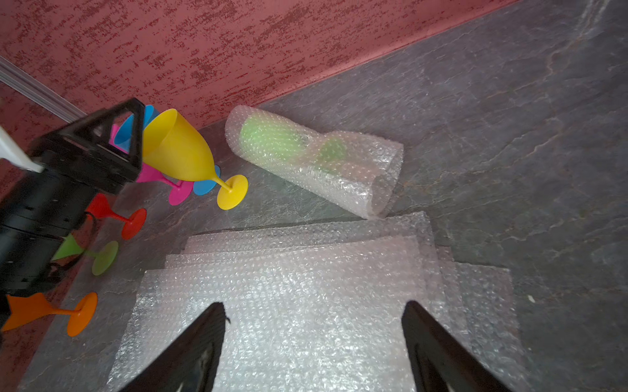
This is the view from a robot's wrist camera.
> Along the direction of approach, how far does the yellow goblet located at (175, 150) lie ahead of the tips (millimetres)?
Around 235 millimetres forward.
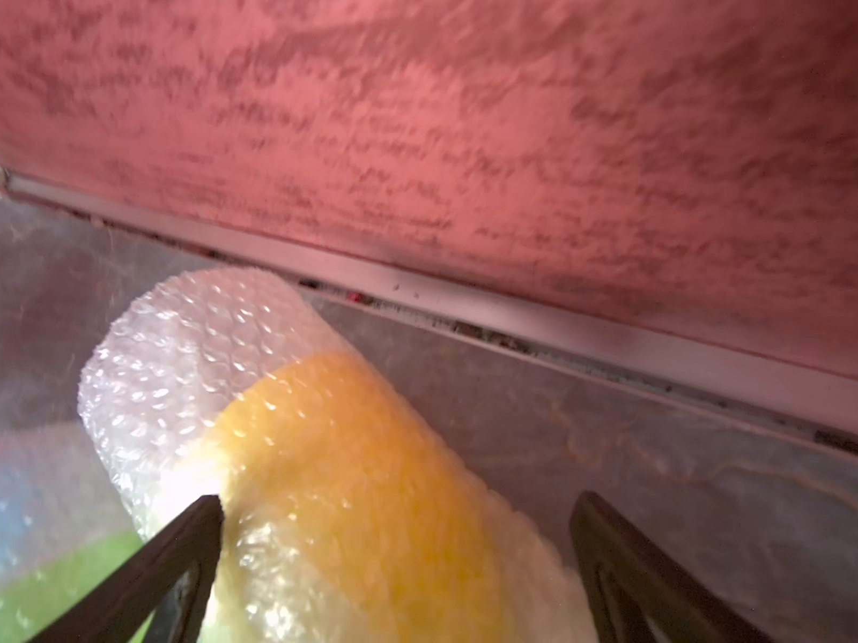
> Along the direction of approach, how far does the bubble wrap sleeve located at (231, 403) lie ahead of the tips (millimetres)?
Around 24 millimetres forward.
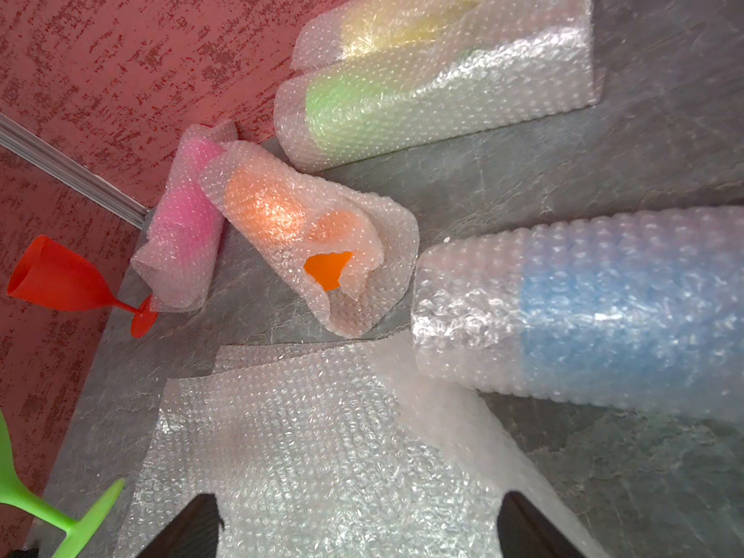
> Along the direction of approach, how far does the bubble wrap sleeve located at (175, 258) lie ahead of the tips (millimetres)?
Around 370 millimetres forward.
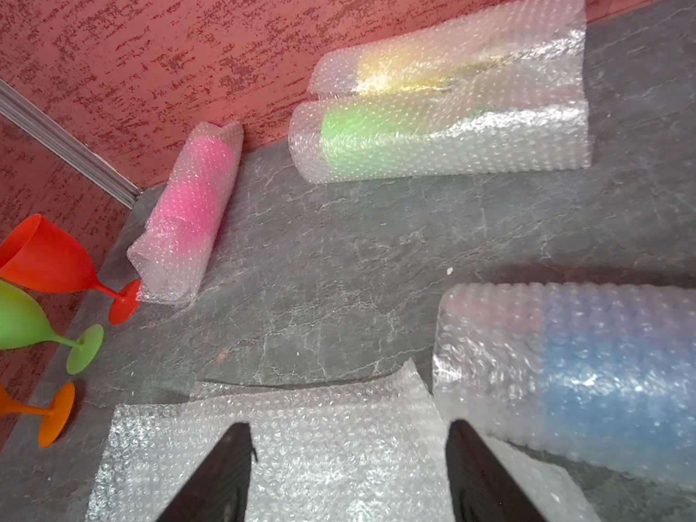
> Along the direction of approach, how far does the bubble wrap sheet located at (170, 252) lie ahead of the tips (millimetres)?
Around 334 millimetres forward.
